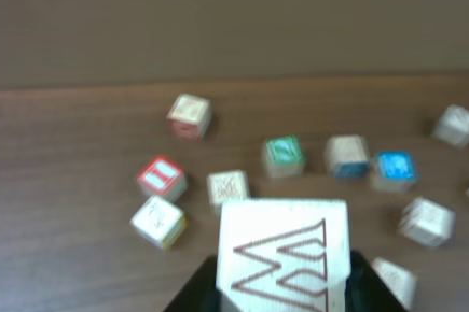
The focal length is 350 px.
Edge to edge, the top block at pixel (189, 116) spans 0.039 metres.
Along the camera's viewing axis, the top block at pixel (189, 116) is 0.354 metres out.
